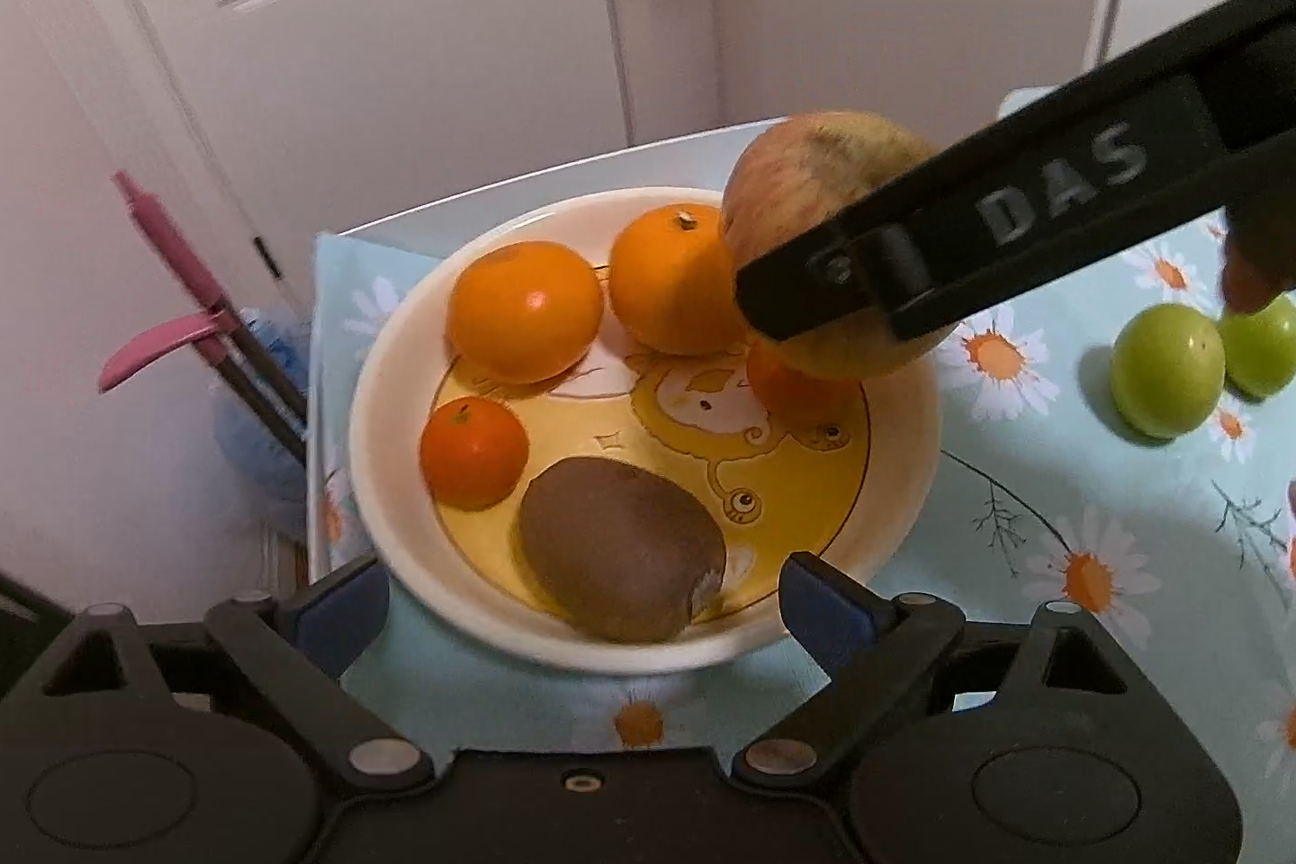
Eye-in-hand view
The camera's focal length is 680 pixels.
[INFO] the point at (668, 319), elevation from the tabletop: 0.030 meters
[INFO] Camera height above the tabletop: 0.206 meters
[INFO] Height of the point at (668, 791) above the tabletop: 0.137 meters
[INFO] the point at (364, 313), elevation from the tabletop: 0.021 meters
